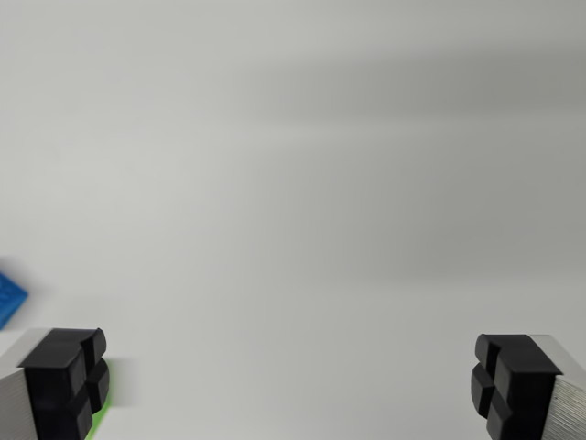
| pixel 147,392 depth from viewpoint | 47.8 centimeters |
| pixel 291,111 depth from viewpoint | 41.7 centimeters |
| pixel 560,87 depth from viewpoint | 41.8 centimeters |
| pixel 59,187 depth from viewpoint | 42.9 centimeters |
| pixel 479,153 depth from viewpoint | 43.0 centimeters |
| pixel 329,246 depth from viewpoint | 44.7 centimeters |
